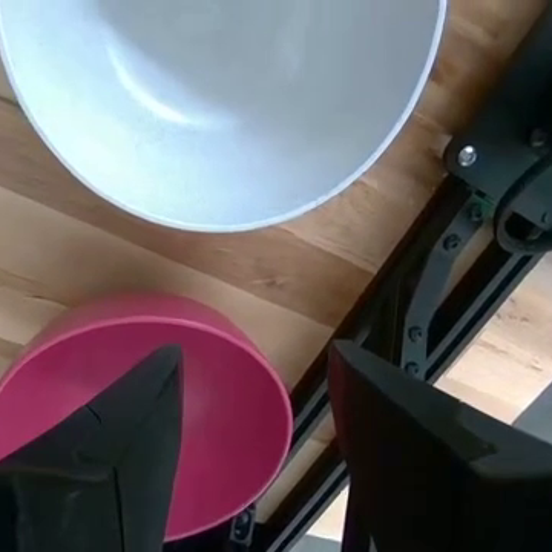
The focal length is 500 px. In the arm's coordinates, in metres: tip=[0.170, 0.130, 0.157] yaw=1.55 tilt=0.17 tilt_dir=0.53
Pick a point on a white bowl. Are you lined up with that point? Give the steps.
White bowl: at (216, 108)
Going straight down, the gripper lands at: (216, 193)
Offset right in the picture: about 0.006 m
Offset up in the picture: about 0.023 m
Picture right, in the arm's axes = (cos(yaw), sin(yaw)) = (cos(1.55), sin(1.55)) = (0.021, 1.000)
Picture up, in the arm's axes = (-sin(yaw), cos(yaw)) = (-1.000, 0.021)
Move = offset right * picture right + offset up * picture up = 0.006 * (0.021, 1.000) + 0.023 * (-1.000, 0.021) = (-0.023, 0.006) m
New position = tip + move = (0.170, 0.130) + (-0.023, 0.006) = (0.147, 0.136) m
Distance to move = sqrt((-0.023)^2 + 0.006^2) = 0.024 m
Lined up (within 0.02 m)? 0.024 >= 0.02, so no
